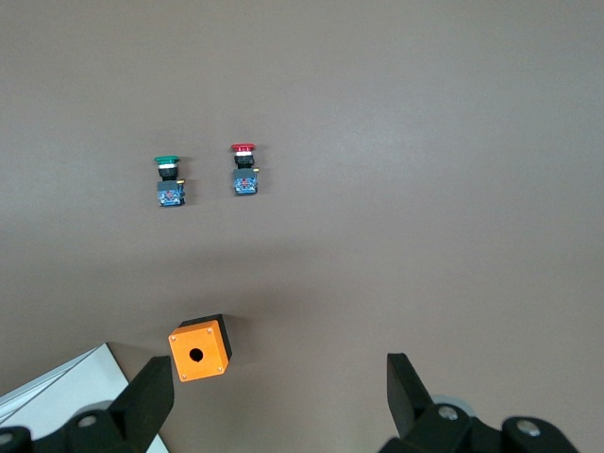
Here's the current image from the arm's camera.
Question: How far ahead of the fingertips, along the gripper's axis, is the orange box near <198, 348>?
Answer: 39 cm.

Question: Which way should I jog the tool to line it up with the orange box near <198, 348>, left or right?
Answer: Left.

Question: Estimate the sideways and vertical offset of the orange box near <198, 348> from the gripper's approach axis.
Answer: Left 15 cm; down 17 cm.

